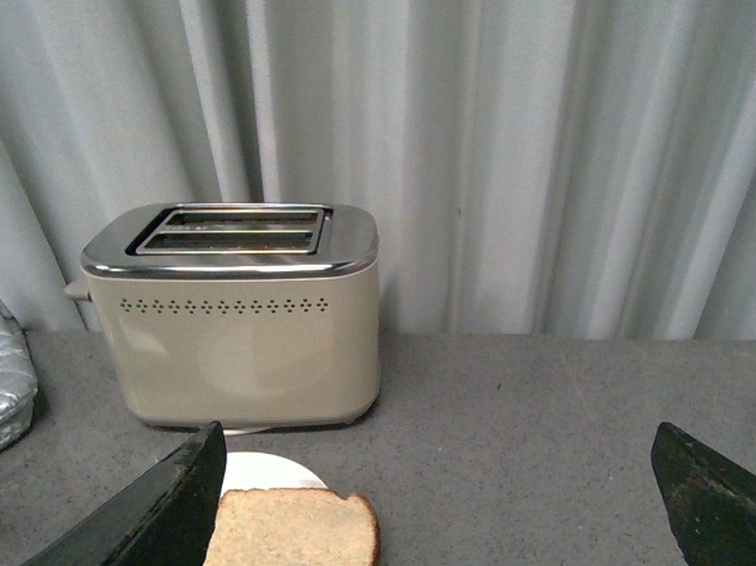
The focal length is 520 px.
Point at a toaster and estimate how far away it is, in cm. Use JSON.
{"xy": [238, 309], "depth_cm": 42.5}
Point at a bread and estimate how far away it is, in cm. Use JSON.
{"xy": [294, 553], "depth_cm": 36.5}
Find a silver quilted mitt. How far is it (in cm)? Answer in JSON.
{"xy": [0, 372], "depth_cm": 52.2}
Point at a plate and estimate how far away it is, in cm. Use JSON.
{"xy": [250, 470], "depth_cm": 45.0}
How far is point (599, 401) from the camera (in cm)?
55.9
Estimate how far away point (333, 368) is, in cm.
46.7
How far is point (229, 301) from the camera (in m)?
0.421
